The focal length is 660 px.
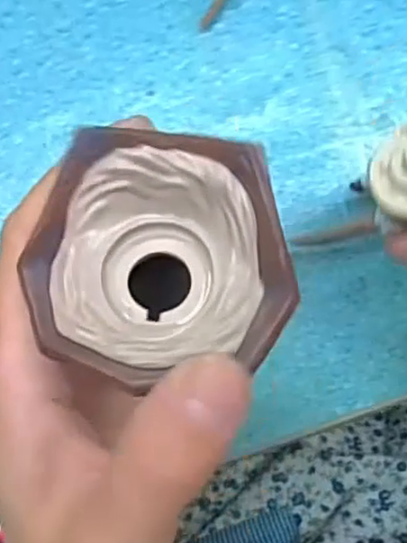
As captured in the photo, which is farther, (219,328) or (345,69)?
(345,69)

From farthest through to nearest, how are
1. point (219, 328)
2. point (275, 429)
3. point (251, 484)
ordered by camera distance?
1. point (251, 484)
2. point (275, 429)
3. point (219, 328)

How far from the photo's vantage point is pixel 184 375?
0.470ft

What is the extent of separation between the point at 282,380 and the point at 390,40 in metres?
0.14

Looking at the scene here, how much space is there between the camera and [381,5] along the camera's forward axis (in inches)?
10.29

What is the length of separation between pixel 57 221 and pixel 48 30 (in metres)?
0.13

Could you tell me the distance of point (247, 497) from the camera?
40.0 cm

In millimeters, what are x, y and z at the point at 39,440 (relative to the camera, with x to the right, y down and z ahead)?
(-40, 42, 163)

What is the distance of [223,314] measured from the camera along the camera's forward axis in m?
0.16

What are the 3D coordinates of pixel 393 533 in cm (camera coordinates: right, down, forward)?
(10.6, 14.6, 35.8)

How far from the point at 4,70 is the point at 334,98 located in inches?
5.03

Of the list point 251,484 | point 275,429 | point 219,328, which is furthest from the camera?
point 251,484

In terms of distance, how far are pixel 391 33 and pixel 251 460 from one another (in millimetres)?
267

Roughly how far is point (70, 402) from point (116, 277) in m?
0.03

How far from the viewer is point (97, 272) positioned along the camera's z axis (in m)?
0.16

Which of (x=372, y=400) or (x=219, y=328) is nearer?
(x=219, y=328)

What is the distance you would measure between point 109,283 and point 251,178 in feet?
0.14

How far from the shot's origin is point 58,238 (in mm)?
165

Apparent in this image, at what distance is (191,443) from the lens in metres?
0.14

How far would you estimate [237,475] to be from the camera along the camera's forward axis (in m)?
0.41

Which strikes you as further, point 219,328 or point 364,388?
point 364,388

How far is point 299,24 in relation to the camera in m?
0.26

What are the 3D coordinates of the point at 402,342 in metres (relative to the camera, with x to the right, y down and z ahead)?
(0.079, 0.028, 0.258)
